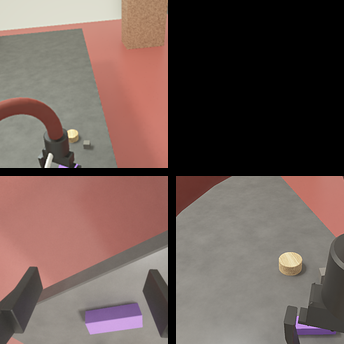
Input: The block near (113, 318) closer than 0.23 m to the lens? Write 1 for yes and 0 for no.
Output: 1
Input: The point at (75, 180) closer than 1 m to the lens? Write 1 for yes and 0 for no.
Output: 1
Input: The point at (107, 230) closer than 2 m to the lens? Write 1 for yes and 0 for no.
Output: 1
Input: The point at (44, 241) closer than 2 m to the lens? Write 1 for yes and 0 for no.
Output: 1
